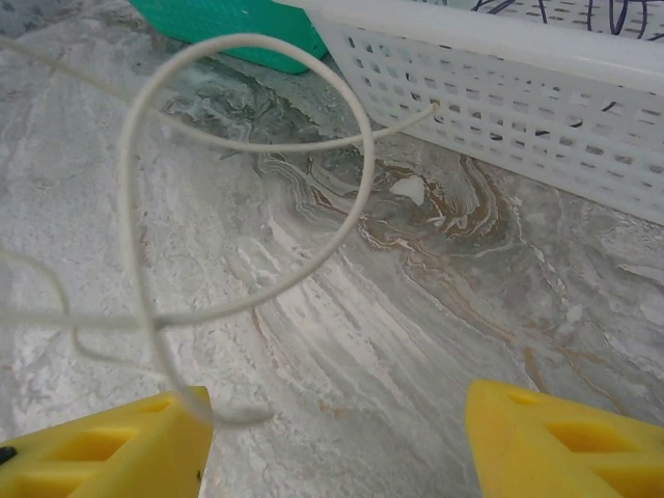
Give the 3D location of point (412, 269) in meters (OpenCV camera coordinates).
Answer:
(0.040, 0.010, 0.206)

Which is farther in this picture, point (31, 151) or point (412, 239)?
point (31, 151)

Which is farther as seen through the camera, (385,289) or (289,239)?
(289,239)

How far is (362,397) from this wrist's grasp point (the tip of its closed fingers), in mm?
91

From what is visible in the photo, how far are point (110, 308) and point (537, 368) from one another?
0.227m

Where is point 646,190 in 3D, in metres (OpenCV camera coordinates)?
(0.130, -0.025, 0.166)

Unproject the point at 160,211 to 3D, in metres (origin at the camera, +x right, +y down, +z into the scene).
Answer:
(-0.115, -0.026, 0.269)

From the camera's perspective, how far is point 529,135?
0.178m

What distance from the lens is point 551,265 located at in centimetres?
19.1

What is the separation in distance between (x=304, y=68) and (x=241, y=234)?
14.6cm

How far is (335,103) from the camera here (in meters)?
0.287

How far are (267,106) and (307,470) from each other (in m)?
0.243

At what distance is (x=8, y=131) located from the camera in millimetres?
365

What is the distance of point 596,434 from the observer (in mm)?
71

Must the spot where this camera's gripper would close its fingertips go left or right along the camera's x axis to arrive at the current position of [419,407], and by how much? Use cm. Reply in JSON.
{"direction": "right", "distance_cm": 3.6}

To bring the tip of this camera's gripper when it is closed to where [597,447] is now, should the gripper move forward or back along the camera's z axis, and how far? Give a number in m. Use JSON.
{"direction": "back", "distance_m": 0.022}

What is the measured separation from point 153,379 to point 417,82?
196 mm

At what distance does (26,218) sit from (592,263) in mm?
365

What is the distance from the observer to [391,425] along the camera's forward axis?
0.170 metres

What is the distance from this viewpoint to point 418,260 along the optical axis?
0.208 meters

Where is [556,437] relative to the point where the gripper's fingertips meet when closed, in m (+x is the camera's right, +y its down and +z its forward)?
(0.038, -0.002, -0.022)

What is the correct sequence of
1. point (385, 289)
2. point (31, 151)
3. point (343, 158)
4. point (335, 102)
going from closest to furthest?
point (385, 289)
point (343, 158)
point (335, 102)
point (31, 151)

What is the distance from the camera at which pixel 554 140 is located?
0.561 ft

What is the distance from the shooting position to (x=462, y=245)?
0.207 metres

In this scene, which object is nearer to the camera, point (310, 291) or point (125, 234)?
point (310, 291)

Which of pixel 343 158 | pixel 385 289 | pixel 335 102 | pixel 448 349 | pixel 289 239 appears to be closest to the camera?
pixel 448 349

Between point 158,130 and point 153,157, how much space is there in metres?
0.030
